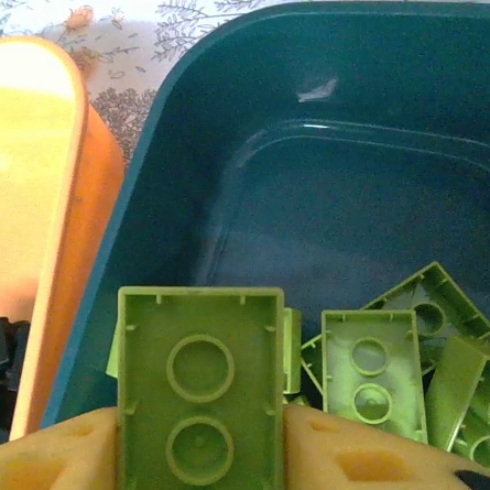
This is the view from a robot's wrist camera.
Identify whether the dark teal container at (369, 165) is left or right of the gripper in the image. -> Right.
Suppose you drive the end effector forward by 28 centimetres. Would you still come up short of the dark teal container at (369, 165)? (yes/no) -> No
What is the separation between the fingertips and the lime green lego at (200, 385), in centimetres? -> 1.3 centimetres in a straight line.
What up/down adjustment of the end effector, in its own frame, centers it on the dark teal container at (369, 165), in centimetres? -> Go 2.9 centimetres up.
